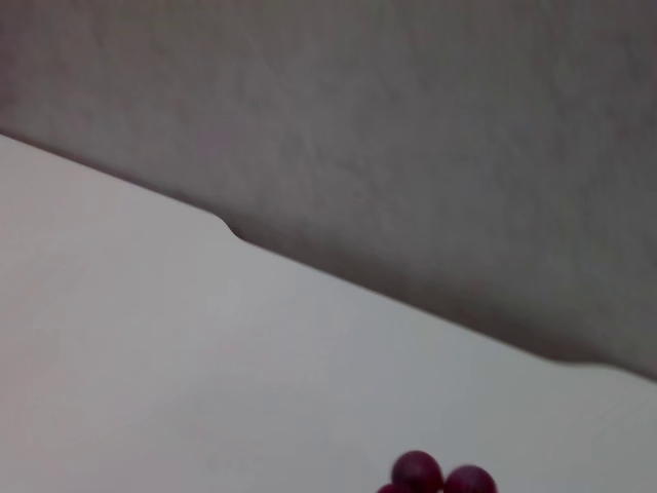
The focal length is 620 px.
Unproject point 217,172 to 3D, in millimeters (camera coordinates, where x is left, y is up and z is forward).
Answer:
(124, 80, 652)

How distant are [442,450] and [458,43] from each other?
0.294 m

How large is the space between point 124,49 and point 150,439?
1.331 ft

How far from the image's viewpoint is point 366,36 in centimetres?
49.9

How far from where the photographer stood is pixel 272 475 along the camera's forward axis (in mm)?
400

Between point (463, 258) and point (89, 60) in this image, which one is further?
point (89, 60)

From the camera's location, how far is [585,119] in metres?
0.444

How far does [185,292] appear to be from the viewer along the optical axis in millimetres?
550

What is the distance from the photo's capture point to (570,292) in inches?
20.21

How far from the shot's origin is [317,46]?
0.525m

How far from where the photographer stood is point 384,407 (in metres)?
0.457

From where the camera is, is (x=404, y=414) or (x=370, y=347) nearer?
(x=404, y=414)

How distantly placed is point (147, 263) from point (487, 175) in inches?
12.49

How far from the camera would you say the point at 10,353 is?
18.51 inches

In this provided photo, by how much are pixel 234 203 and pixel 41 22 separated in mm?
287

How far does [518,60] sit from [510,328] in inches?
9.28

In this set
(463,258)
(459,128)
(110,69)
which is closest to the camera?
(459,128)

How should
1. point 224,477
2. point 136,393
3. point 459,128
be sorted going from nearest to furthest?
point 224,477 → point 136,393 → point 459,128

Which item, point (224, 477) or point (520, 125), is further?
point (520, 125)

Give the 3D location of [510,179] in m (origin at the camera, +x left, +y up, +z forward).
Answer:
(-0.139, 0.054, 0.493)

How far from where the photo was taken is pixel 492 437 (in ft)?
1.454

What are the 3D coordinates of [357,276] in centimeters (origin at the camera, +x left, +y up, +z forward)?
(-2.3, -2.9, 62.2)

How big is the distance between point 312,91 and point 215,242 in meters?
0.181
